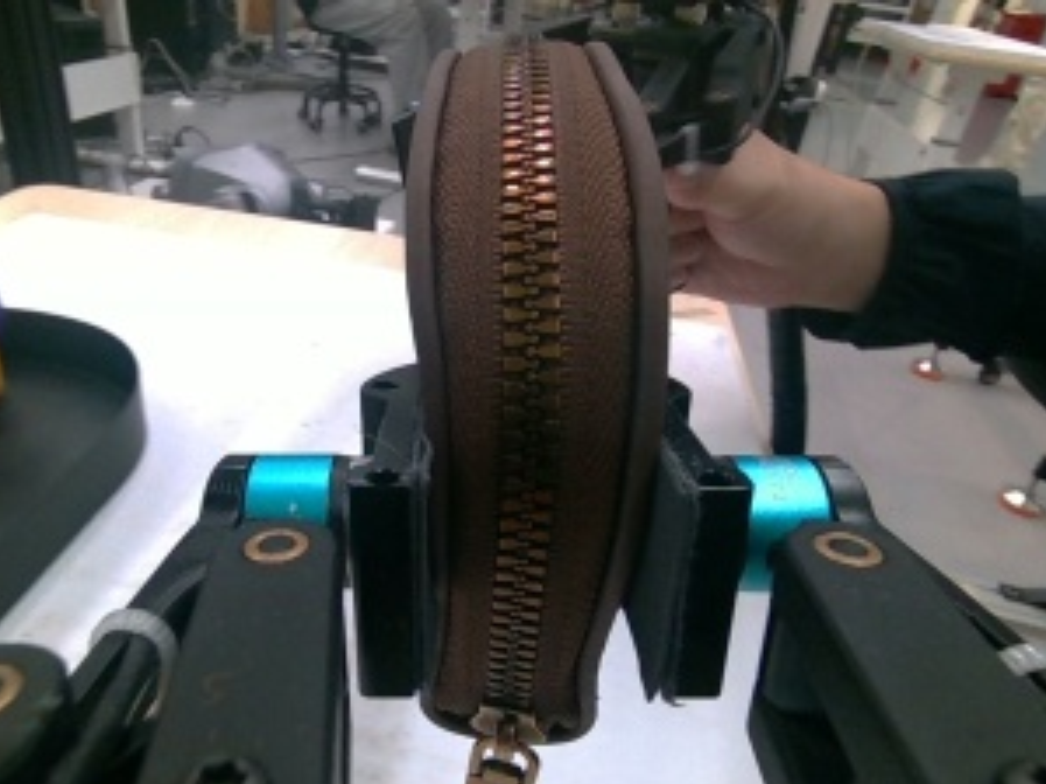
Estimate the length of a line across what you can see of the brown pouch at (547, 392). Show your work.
Actual size ~ 2.5 cm
Edges: (425, 392), (662, 392)
Size in the image = 662 - 425 = 237 px
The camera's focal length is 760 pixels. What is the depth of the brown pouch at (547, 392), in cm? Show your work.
Distance from the camera = focal length * actual size / size in the image = 760 * 2.5 / 237 = 8.0 cm
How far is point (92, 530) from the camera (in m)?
0.290
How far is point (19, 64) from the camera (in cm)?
115.2
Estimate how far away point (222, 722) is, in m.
0.052
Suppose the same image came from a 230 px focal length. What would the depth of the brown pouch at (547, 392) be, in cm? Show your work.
Distance from the camera = focal length * actual size / size in the image = 230 * 2.5 / 237 = 2.4 cm
